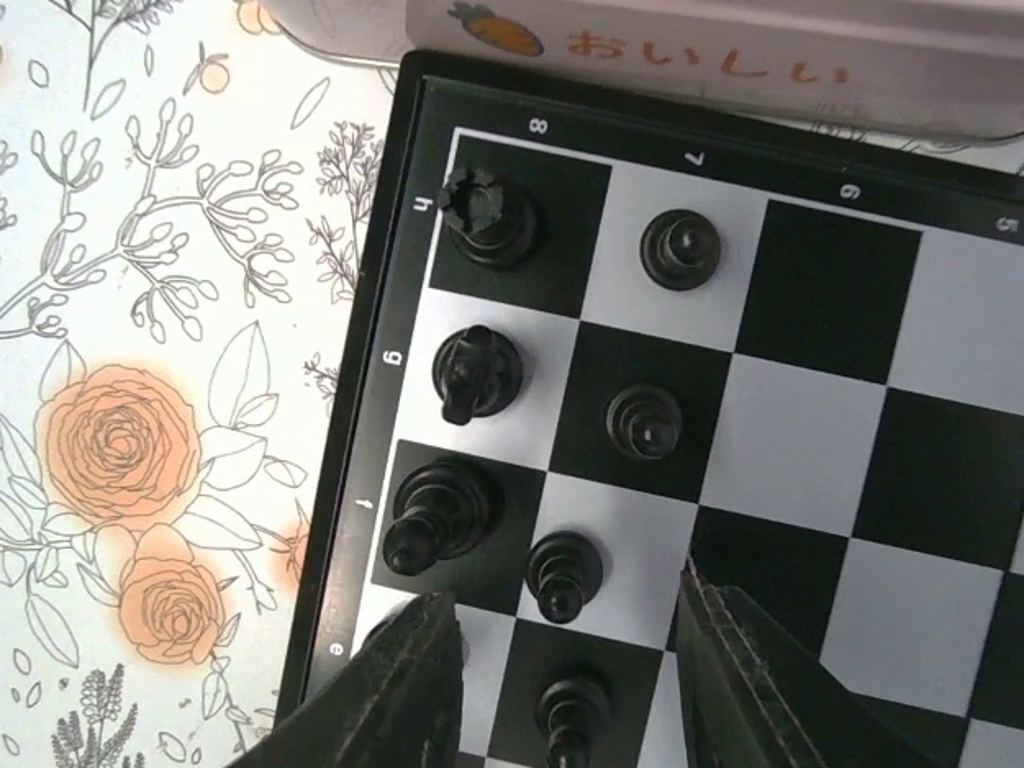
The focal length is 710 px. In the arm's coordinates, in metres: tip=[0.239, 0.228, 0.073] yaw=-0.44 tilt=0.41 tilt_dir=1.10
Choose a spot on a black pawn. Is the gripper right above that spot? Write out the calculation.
Black pawn: at (564, 578)
Spot straight below the gripper: (584, 543)
Error right in the picture ~ -0.004 m
Error up in the picture ~ -0.005 m
Picture right, in the arm's axes = (cos(yaw), sin(yaw)) = (cos(-0.44), sin(-0.44)) = (0.905, -0.426)
Picture up, in the arm's axes = (-sin(yaw), cos(yaw)) = (0.426, 0.905)
Move = error right * picture right + error up * picture up = -0.004 * (0.905, -0.426) + (-0.005) * (0.426, 0.905) = (-0.006, -0.003) m
Goal = tip + move = (0.239, 0.228) + (-0.006, -0.003) = (0.233, 0.225) m
Length of the move = sqrt((-0.006)**2 + (-0.003)**2) = 0.007 m
Lined up (within 0.02 m)? 0.007 < 0.02, so yes
